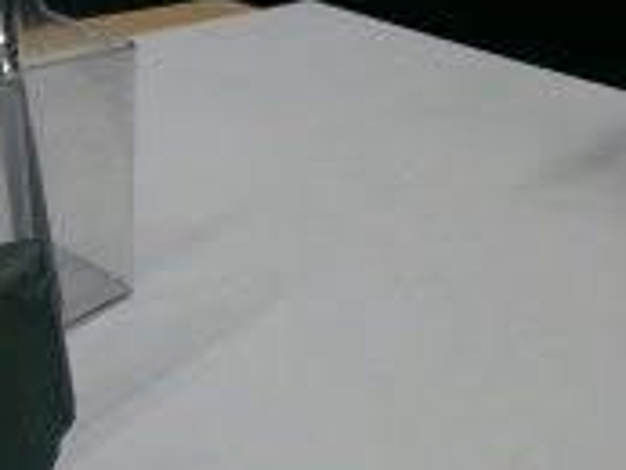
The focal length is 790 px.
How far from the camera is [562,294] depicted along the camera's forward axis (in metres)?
0.310

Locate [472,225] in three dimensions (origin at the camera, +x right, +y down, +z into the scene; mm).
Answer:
(74, -4, 357)

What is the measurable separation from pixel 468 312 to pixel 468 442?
73 mm

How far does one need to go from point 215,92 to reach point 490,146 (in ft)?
0.535

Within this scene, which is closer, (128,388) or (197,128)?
(128,388)

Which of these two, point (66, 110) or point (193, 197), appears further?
point (193, 197)

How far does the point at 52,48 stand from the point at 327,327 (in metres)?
0.123

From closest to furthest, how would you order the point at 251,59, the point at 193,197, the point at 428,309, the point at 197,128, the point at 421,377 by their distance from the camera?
the point at 421,377 → the point at 428,309 → the point at 193,197 → the point at 197,128 → the point at 251,59

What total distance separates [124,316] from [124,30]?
0.404 meters

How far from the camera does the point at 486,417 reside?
0.236 m

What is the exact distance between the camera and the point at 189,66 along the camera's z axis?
510mm

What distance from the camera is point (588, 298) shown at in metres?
0.311

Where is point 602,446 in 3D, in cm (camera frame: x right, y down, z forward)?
(8.9, 6.5, 23.0)

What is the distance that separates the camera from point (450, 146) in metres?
0.441

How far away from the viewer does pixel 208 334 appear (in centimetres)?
25.9

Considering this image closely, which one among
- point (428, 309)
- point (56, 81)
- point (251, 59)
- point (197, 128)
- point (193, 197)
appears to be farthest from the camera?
point (251, 59)

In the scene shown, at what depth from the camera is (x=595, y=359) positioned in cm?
27.1

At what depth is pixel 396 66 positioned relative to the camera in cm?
57.2

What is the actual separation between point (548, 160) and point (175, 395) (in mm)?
289

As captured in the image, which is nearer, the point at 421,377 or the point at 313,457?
the point at 313,457

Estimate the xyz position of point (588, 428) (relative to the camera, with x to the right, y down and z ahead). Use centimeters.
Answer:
(8.7, 6.1, 23.7)

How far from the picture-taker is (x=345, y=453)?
0.708 ft

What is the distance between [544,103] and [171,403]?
400 millimetres
